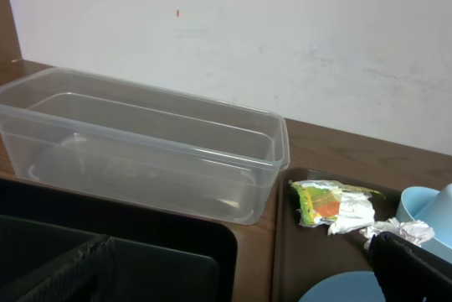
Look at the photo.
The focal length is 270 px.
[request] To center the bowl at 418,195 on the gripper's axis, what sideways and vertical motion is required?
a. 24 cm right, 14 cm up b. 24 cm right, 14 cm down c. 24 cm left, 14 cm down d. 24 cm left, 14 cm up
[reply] b
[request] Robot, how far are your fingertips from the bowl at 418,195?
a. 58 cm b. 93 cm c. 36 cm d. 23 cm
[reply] c
